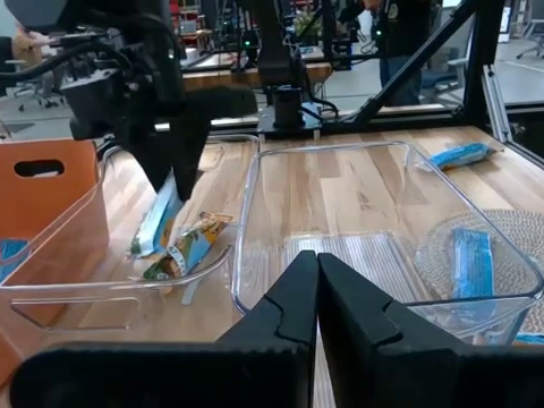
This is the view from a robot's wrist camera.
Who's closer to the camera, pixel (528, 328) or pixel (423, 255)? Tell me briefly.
Pixel (528, 328) is nearer.
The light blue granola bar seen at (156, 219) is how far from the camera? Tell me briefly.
13.4in.
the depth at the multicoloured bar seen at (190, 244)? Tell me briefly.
15.0in from the camera.
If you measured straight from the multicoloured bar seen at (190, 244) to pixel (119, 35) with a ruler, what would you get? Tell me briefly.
Just about 7.9in.
